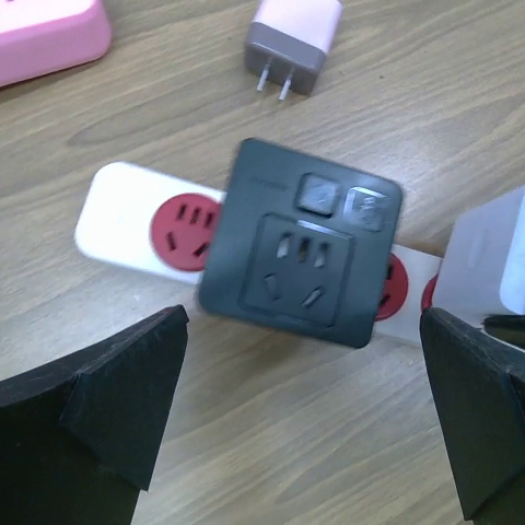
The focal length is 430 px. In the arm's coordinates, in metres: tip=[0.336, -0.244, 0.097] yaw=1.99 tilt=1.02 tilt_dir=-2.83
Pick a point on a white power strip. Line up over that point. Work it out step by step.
White power strip: at (126, 194)
Where the gripper would land: (303, 315)
Gap right in the picture ≈ -0.076 m
Gap up in the picture ≈ 0.058 m
Picture right, in the arm's axes = (cos(yaw), sin(yaw)) = (cos(1.99), sin(1.99)) = (-0.407, 0.913)
Picture up, in the arm's axes = (-sin(yaw), cos(yaw)) = (-0.913, -0.407)
Move = gap right · picture right + gap up · picture up = -0.076 · (-0.407, 0.913) + 0.058 · (-0.913, -0.407) = (-0.022, -0.093) m
New position = tip + move = (0.336, -0.244) + (-0.022, -0.093) = (0.314, -0.337) m
Distance to move = √((-0.022)² + (-0.093)²) = 0.096 m
Lined up before moving (within 0.02 m)? 0.096 ≥ 0.02, so no
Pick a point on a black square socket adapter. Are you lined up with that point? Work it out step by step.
Black square socket adapter: at (296, 265)
Where the gripper would land: (303, 315)
Gap right in the picture ≈ -0.003 m
Gap up in the picture ≈ 0.018 m
Picture right, in the arm's axes = (cos(yaw), sin(yaw)) = (cos(1.99), sin(1.99)) = (-0.407, 0.913)
Picture up, in the arm's axes = (-sin(yaw), cos(yaw)) = (-0.913, -0.407)
Move = gap right · picture right + gap up · picture up = -0.003 · (-0.407, 0.913) + 0.018 · (-0.913, -0.407) = (-0.015, -0.010) m
New position = tip + move = (0.336, -0.244) + (-0.015, -0.010) = (0.321, -0.254) m
Distance to move = √((-0.015)² + (-0.010)²) = 0.018 m
Lined up (within 0.02 m)? 0.018 < 0.02, so yes
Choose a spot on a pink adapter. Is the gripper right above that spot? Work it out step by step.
Pink adapter: at (291, 33)
Where the gripper would land: (303, 315)
Gap right in the picture ≈ 0.001 m
Gap up in the picture ≈ 0.142 m
Picture right, in the arm's axes = (cos(yaw), sin(yaw)) = (cos(1.99), sin(1.99)) = (-0.407, 0.913)
Picture up, in the arm's axes = (-sin(yaw), cos(yaw)) = (-0.913, -0.407)
Move = gap right · picture right + gap up · picture up = 0.001 · (-0.407, 0.913) + 0.142 · (-0.913, -0.407) = (-0.130, -0.057) m
New position = tip + move = (0.336, -0.244) + (-0.130, -0.057) = (0.206, -0.301) m
Distance to move = √((-0.130)² + (-0.057)²) = 0.142 m
Lined up (within 0.02 m)? 0.142 ≥ 0.02, so no
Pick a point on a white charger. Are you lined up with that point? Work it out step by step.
White charger: at (517, 248)
Where the gripper would land: (303, 315)
Gap right in the picture ≈ 0.081 m
Gap up in the picture ≈ 0.024 m
Picture right, in the arm's axes = (cos(yaw), sin(yaw)) = (cos(1.99), sin(1.99)) = (-0.407, 0.913)
Picture up, in the arm's axes = (-sin(yaw), cos(yaw)) = (-0.913, -0.407)
Move = gap right · picture right + gap up · picture up = 0.081 · (-0.407, 0.913) + 0.024 · (-0.913, -0.407) = (-0.055, 0.064) m
New position = tip + move = (0.336, -0.244) + (-0.055, 0.064) = (0.281, -0.180) m
Distance to move = √((-0.055)² + 0.064²) = 0.084 m
Lined up (within 0.02 m)? 0.084 ≥ 0.02, so no
